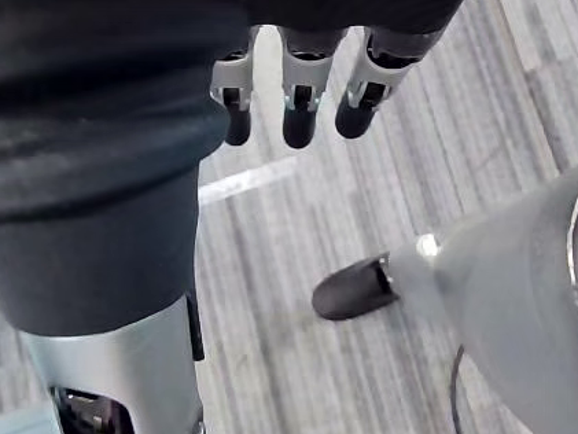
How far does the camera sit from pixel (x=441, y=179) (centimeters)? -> about 60.1 cm
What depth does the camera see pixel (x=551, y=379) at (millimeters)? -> about 142 mm
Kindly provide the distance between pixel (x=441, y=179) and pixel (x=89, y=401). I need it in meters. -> about 0.598 m
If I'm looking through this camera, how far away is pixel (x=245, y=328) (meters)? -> about 0.629 m
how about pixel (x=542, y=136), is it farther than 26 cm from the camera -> yes
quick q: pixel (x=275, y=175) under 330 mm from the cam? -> no
